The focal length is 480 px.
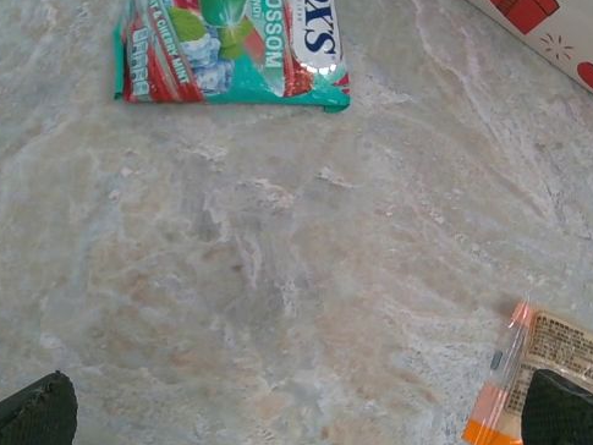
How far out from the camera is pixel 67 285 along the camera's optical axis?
0.247m

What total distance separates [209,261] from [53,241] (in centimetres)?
8.5

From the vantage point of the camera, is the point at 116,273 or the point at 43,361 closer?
the point at 43,361

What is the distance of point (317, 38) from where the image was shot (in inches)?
11.68

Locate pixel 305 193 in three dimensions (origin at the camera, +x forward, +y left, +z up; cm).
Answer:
(28.0, -0.5, 1.7)

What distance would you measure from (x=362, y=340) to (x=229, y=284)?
75mm

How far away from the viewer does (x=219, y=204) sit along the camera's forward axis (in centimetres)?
27.3

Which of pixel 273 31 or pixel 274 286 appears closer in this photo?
pixel 274 286

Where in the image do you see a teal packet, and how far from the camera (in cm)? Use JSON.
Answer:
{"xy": [228, 17], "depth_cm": 29.2}

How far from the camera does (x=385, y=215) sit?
278 mm

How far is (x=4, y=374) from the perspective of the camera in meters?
0.225

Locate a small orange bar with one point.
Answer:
(588, 378)

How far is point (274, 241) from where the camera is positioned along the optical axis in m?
0.266

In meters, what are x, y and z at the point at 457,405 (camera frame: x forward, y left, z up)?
(0.234, -0.080, -0.090)

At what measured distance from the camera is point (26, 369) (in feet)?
0.745

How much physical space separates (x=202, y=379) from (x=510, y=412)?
0.149m

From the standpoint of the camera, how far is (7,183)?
270mm

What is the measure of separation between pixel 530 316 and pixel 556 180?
0.324 feet

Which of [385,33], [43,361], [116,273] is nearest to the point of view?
[43,361]
